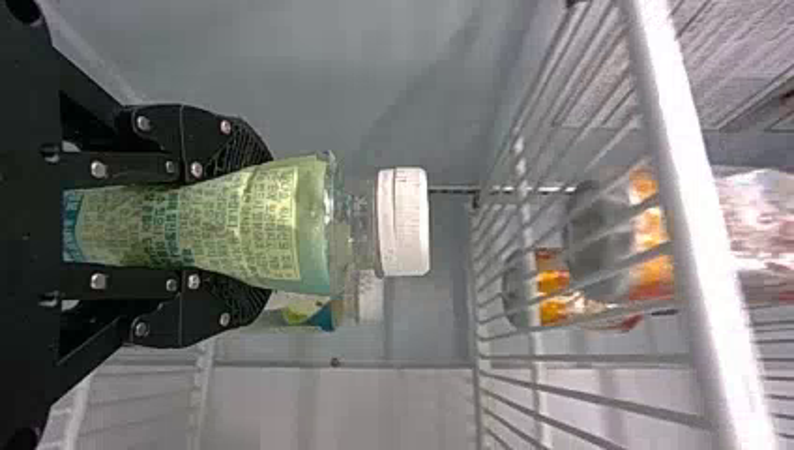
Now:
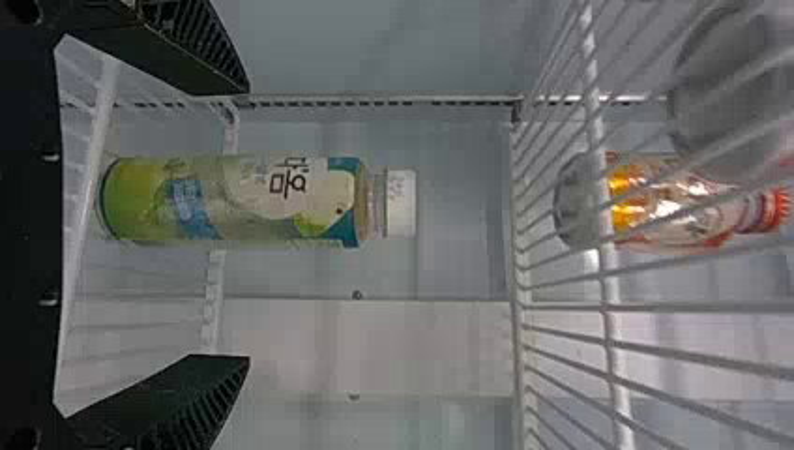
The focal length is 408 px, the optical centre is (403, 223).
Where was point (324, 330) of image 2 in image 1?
[305, 397]
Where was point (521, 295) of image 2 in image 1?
[481, 363]
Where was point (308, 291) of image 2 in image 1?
[290, 359]
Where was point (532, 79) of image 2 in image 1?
[487, 175]
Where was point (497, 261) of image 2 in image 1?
[462, 330]
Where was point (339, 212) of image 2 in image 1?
[319, 305]
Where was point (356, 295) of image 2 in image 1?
[334, 362]
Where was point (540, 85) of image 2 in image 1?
[492, 183]
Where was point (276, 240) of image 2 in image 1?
[266, 327]
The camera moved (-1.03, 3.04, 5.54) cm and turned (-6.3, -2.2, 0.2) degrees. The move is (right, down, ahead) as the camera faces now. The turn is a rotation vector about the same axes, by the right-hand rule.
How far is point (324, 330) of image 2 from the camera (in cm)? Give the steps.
In image 1: (305, 397)
Lens distortion: small
With the camera's turn undone = (305, 397) rotated by (6.3, 2.2, -0.2) degrees = (325, 345)
Parallax in y = 345 - 330 = 15 px
Pixels from centre = 345 - 223 = 122 px
Depth = (focal length · move down - pixels from centre · move ahead) / parallax = (408 · 3.04 - 122 · 5.54) / 15 = (1240.32 - 675.88) / 15 = 564.44 / 15 = 37.6 cm
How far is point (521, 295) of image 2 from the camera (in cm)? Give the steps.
In image 1: (481, 363)
Lens distortion: small
With the camera's turn undone = (481, 363) rotated by (6.3, 2.2, -0.2) degrees = (495, 315)
Parallax in x = 495 - 521 = -26 px
Pixels from centre = 495 - 403 = 92 px
Depth = (focal length · move right - pixels from centre · move ahead) / parallax = (408 · (-1.03) - 92 · 5.54) / (-26) = (-420.24 - 509.68) / (-26) = -929.92 / (-26) = 35.8 cm
